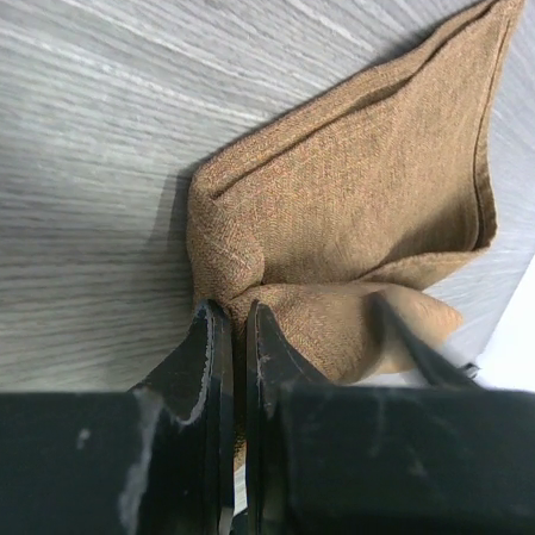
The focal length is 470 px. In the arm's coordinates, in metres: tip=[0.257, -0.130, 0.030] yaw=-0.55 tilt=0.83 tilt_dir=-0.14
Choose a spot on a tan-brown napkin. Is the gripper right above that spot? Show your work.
Tan-brown napkin: pixel (359, 196)
Spot straight below the gripper: (193, 280)
Gap right in the image ≈ 0.087 m
Gap up in the image ≈ 0.005 m
Image right, in the arm's axes = (cos(yaw), sin(yaw)) = (cos(-0.55), sin(-0.55)) = (0.853, -0.523)
Image up, in the arm's axes = (-sin(yaw), cos(yaw)) = (0.523, 0.853)
Move = gap right · image right + gap up · image up = 0.087 · (0.853, -0.523) + 0.005 · (0.523, 0.853) = (0.077, -0.041) m
Goal = tip + move = (0.257, -0.130) + (0.077, -0.041) = (0.334, -0.171) m
Length of the move = √(0.077² + (-0.041)²) = 0.087 m
Lined up (within 0.02 m)? 0.087 ≥ 0.02, so no
